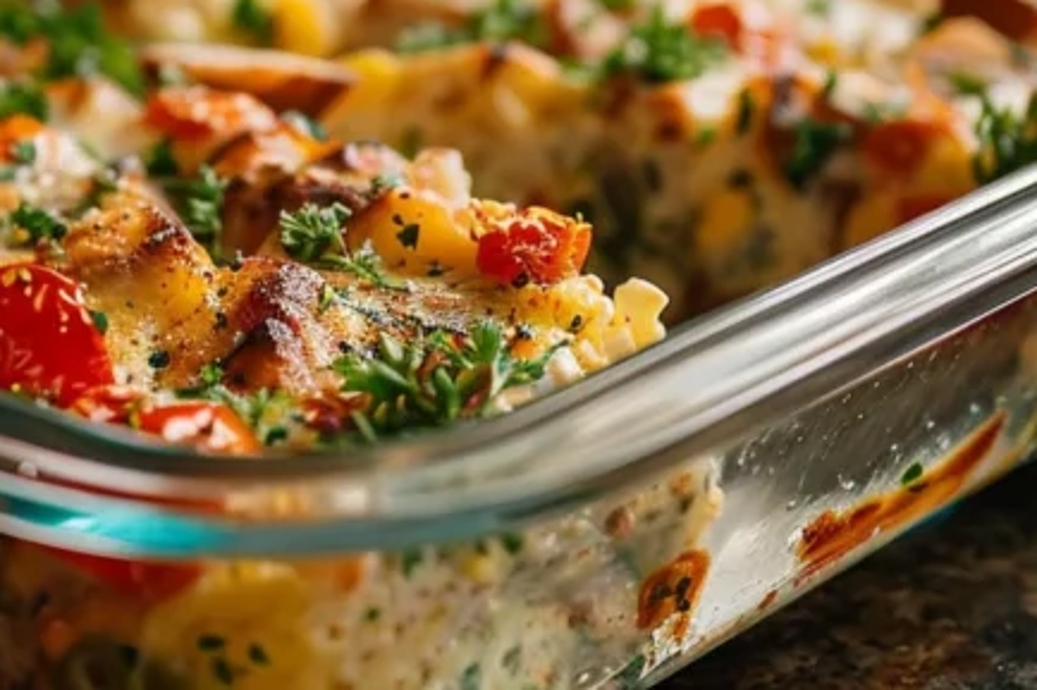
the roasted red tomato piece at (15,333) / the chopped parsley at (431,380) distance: 0.065 m
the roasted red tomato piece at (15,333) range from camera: 0.627 m
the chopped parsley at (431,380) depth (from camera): 0.610 m
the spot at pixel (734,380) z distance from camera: 0.596 m
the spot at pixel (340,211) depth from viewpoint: 0.672 m
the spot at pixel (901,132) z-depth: 0.728 m
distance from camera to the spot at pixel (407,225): 0.663 m
